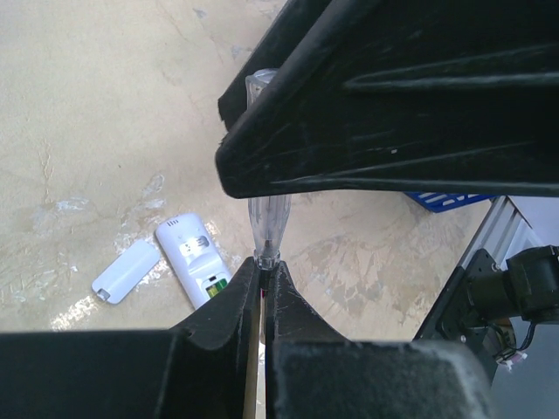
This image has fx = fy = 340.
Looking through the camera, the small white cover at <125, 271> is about 0.292 metres away.
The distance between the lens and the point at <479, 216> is 0.625 metres.
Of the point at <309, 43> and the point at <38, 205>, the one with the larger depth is the point at <38, 205>.
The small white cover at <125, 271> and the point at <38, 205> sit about 0.091 metres from each other.
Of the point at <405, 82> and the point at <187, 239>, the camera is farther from the point at <187, 239>.
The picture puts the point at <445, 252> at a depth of 0.535 metres.
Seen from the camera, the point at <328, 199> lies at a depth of 0.453 metres.
